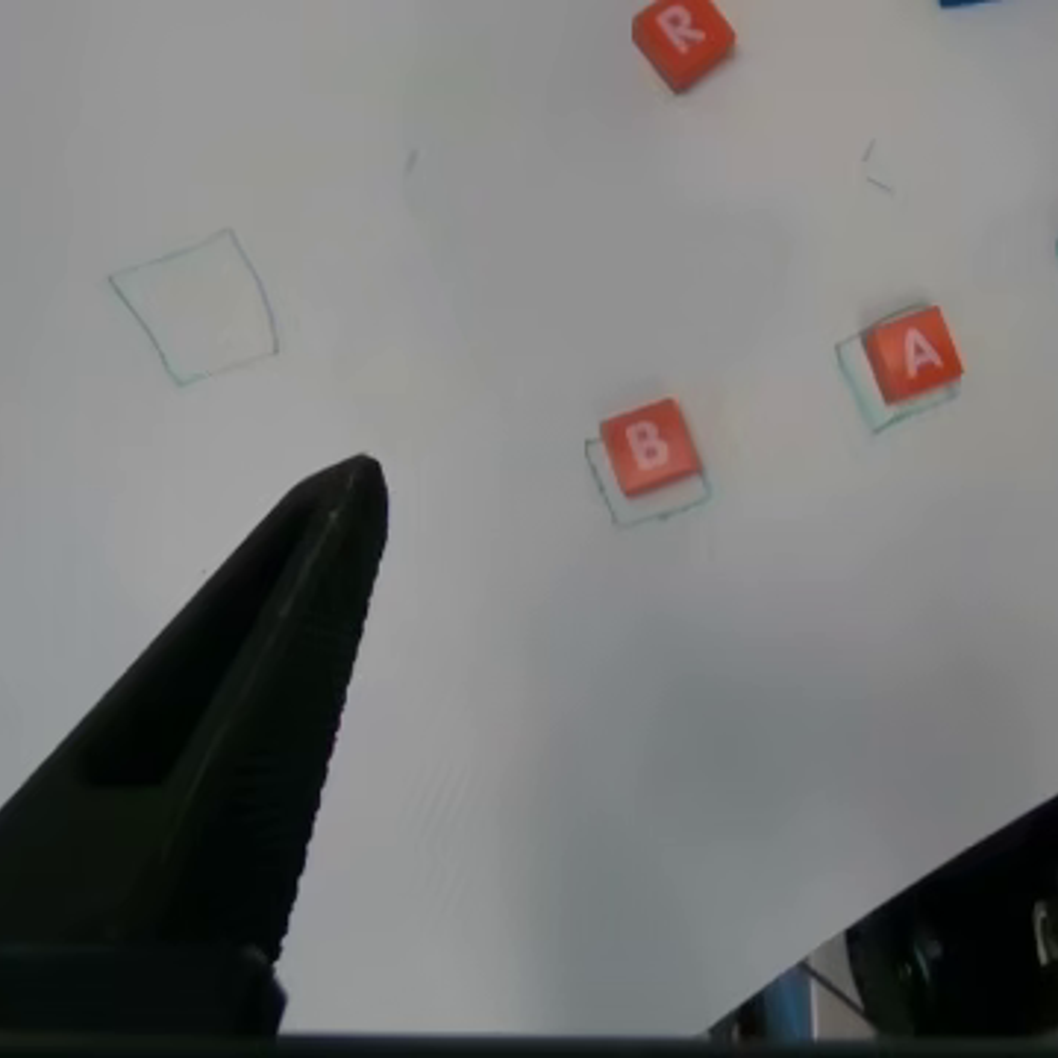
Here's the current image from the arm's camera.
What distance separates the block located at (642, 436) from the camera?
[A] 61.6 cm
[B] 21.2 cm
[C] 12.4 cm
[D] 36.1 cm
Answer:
D
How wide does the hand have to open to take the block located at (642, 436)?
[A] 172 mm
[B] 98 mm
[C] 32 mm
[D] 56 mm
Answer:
C
